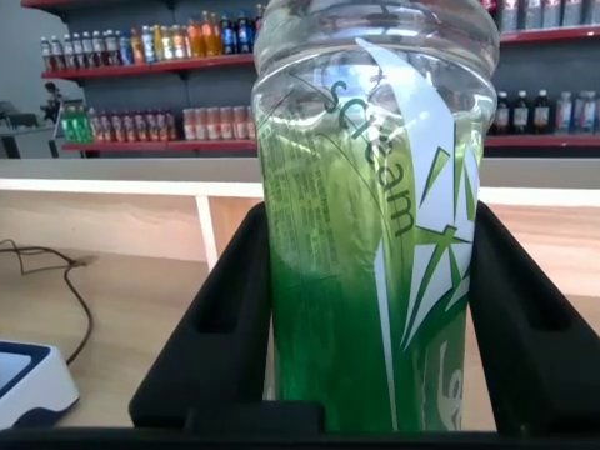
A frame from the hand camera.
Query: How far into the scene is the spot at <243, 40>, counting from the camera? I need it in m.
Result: Around 2.03 meters.
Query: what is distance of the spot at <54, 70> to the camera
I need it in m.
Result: Around 2.28 meters.
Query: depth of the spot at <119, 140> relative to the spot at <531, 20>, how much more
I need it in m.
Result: Around 0.87 meters.
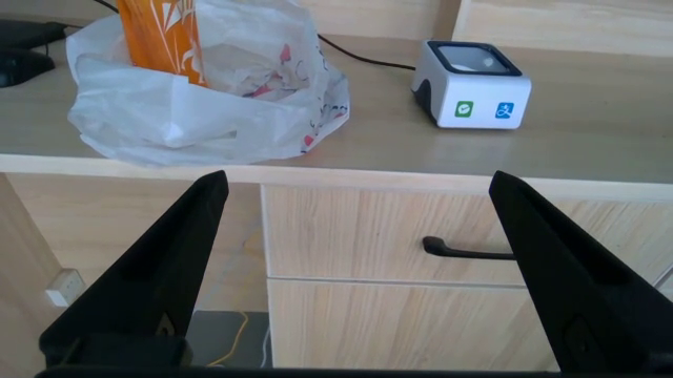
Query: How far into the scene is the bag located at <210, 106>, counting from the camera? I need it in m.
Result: Around 0.24 meters.
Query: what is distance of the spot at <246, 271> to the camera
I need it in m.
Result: Around 1.07 meters.
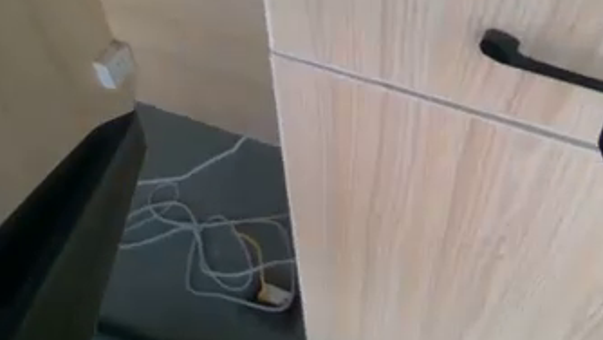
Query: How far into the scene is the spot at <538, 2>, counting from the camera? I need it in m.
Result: Around 0.28 meters.
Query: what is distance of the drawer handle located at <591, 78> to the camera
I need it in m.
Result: Around 0.29 meters.
